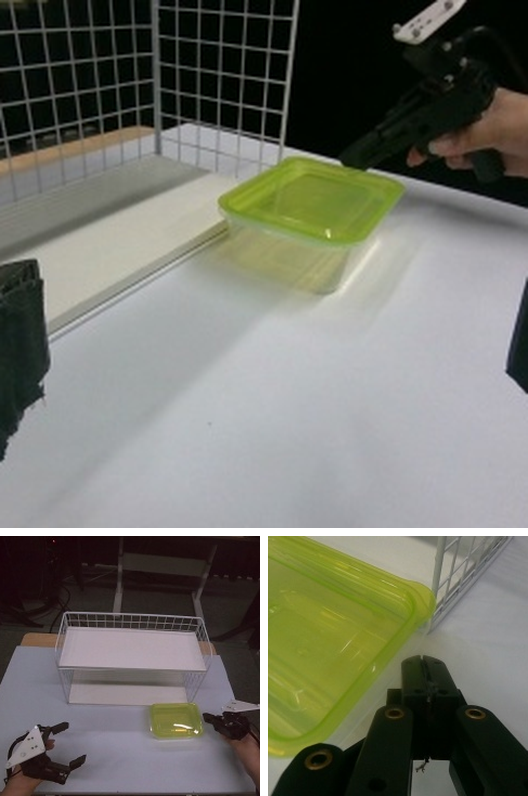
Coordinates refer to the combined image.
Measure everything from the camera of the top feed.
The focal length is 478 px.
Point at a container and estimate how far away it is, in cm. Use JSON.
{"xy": [311, 205], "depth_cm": 40.6}
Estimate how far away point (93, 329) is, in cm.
29.0
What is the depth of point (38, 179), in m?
0.45
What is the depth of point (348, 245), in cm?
33.3
